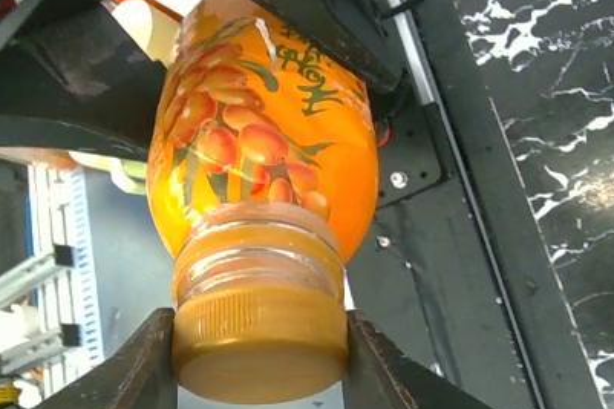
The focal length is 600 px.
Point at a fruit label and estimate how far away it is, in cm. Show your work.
Pixel: (262, 118)
Opposite edges: (158, 117), (371, 124)
Span in pixels = sqrt((371 - 158)^2 + (124 - 117)^2) = 213 px
Physical span: about 5.6 cm
Depth = focal length * physical span / span in pixels = 600 * 5.6 / 213 = 15.8 cm
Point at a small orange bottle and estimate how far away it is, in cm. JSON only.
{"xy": [262, 152], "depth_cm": 14.0}
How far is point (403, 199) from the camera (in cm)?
50.9
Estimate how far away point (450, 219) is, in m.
0.485
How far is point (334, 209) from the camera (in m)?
0.147
